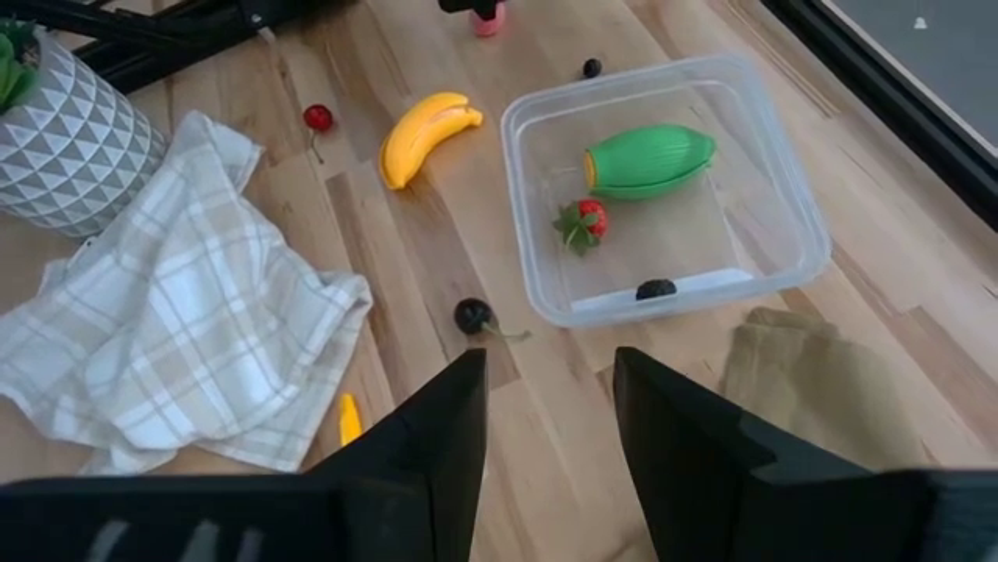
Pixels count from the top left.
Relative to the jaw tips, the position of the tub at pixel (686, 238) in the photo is higher.
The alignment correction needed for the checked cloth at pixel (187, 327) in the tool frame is 0.227 meters to the left and 0.092 meters down.
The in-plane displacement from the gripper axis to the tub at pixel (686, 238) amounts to 0.115 meters to the right and 0.042 meters down.
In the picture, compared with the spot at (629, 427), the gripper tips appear higher.
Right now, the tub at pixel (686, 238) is 0.279 meters from the gripper tips.
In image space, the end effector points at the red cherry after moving up.
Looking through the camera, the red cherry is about 0.442 meters away.
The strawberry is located 0.243 meters from the end effector's fingertips.
